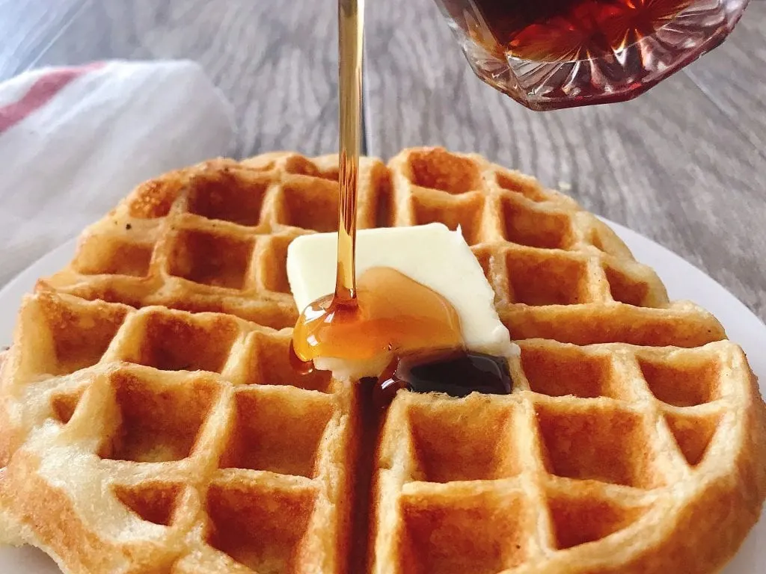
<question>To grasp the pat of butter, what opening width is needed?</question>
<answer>3.8 centimetres</answer>
